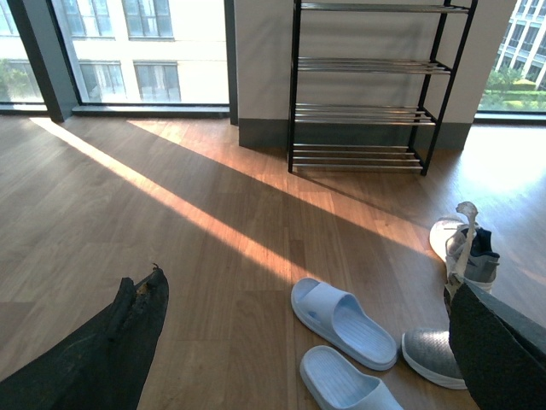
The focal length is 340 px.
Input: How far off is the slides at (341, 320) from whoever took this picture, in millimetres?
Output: 667 millimetres
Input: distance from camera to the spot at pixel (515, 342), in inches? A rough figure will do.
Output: 3 inches
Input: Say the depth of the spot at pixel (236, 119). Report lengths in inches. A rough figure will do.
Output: 62 inches
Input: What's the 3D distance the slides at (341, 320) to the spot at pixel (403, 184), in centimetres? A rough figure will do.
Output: 63 centimetres
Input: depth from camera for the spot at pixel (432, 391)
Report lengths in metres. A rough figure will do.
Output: 0.58 metres
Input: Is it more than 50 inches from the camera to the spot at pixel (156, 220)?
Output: no
